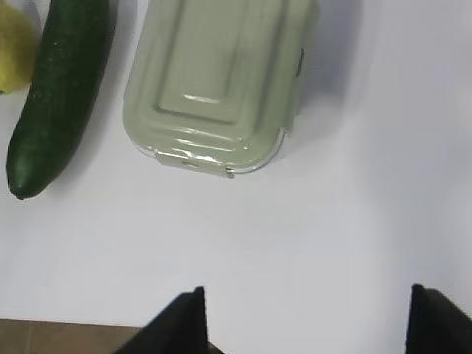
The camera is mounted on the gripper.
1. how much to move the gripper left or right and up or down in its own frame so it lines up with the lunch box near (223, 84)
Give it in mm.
It's 44mm left and 28mm up in the gripper's frame.
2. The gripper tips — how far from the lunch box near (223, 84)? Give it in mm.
approx 202mm
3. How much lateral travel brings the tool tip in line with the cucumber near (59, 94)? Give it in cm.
About 16.0cm left.
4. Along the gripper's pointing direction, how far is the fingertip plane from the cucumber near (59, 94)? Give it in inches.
Close to 9.5in.
